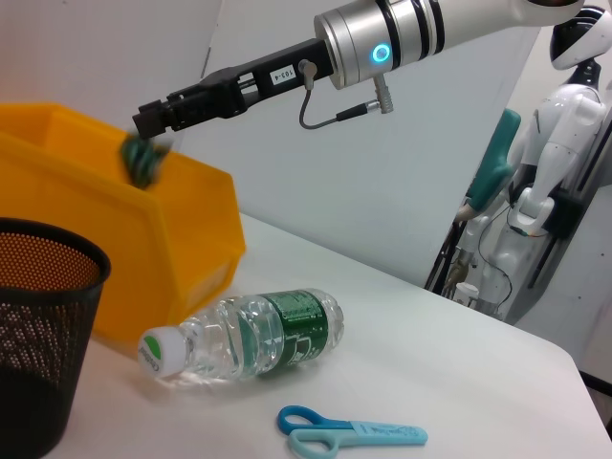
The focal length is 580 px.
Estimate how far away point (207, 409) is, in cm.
39.6
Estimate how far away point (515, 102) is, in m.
2.149
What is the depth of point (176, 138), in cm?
83.1
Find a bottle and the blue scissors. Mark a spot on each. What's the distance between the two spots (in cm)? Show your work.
Bottle: at (249, 336), depth ~ 41.7 cm
Blue scissors: at (348, 439), depth ~ 40.7 cm
Gap across the image ~ 9.9 cm
Depth gap = 41.7 - 40.7 = 1.0 cm
Straight-line distance = sqrt(gap across the image**2 + depth gap**2) = sqrt(9.9**2 + 1.0**2) = 10.0 cm
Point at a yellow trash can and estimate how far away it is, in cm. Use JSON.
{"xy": [191, 249], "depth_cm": 52.3}
